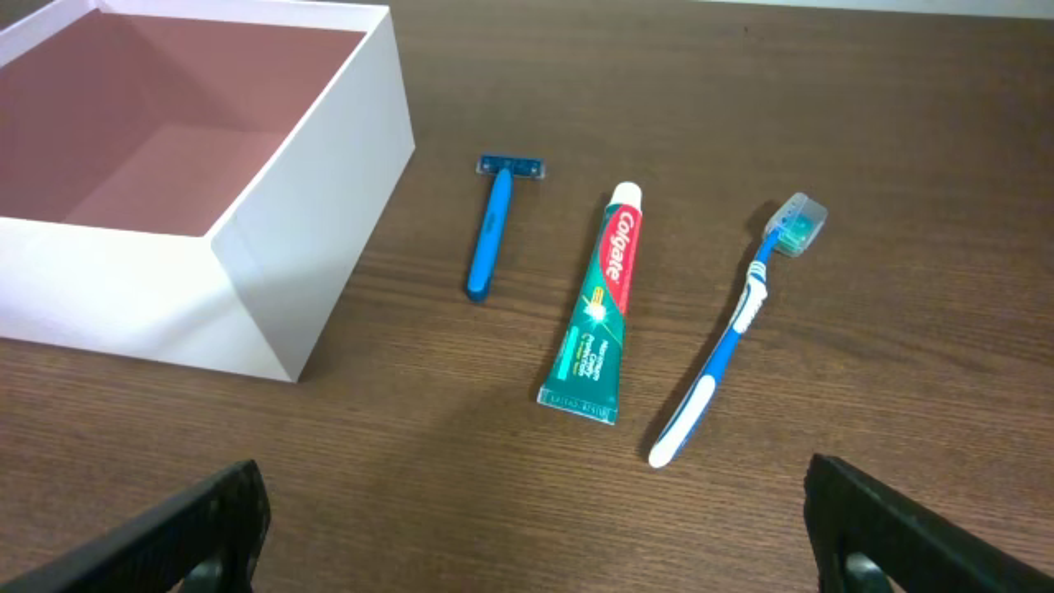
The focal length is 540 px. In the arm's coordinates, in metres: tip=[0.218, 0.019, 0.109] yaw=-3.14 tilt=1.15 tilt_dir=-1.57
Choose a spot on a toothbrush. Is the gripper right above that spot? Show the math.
Toothbrush: at (796, 223)
Going straight down, the gripper lands: below the picture
Offset right in the picture ≈ 0.150 m
Offset up in the picture ≈ 0.191 m
Picture right, in the arm's axes = (cos(yaw), sin(yaw)) = (cos(-3.14), sin(-3.14)) = (-1.000, -0.002)
Picture up, in the arm's axes = (-sin(yaw), cos(yaw)) = (0.002, -1.000)
Move = offset right · picture right + offset up · picture up = 0.150 · (-1.000, -0.002) + 0.191 · (0.002, -1.000) = (-0.150, -0.191) m
Goal = tip + move = (0.218, 0.019) + (-0.150, -0.191) = (0.068, -0.172) m
Distance to move = √((-0.150)² + (-0.191)²) = 0.243 m
Lined up (within 0.02 m)? 0.243 ≥ 0.02, so no
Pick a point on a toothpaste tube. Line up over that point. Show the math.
Toothpaste tube: at (580, 389)
Going straight down, the gripper lands: below the picture
Offset right in the picture ≈ 0.024 m
Offset up in the picture ≈ 0.087 m
Picture right, in the arm's axes = (cos(yaw), sin(yaw)) = (cos(-3.14), sin(-3.14)) = (-1.000, -0.002)
Picture up, in the arm's axes = (-sin(yaw), cos(yaw)) = (0.002, -1.000)
Move = offset right · picture right + offset up · picture up = 0.024 · (-1.000, -0.002) + 0.087 · (0.002, -1.000) = (-0.024, -0.087) m
Goal = tip + move = (0.218, 0.019) + (-0.024, -0.087) = (0.194, -0.068) m
Distance to move = √((-0.024)² + (-0.087)²) = 0.090 m
Already lined up (within 0.02 m)? 0.090 ≥ 0.02, so no
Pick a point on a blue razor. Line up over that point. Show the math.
Blue razor: at (499, 165)
Going straight down, the gripper lands: below the picture
Offset right in the picture ≈ -0.017 m
Offset up in the picture ≈ 0.250 m
Picture right, in the arm's axes = (cos(yaw), sin(yaw)) = (cos(-3.14), sin(-3.14)) = (-1.000, -0.002)
Picture up, in the arm's axes = (-sin(yaw), cos(yaw)) = (0.002, -1.000)
Move = offset right · picture right + offset up · picture up = -0.017 · (-1.000, -0.002) + 0.250 · (0.002, -1.000) = (0.018, -0.250) m
Goal = tip + move = (0.218, 0.019) + (0.018, -0.250) = (0.236, -0.231) m
Distance to move = √(0.018² + (-0.250)²) = 0.251 m
Already lined up (within 0.02 m)? 0.251 ≥ 0.02, so no
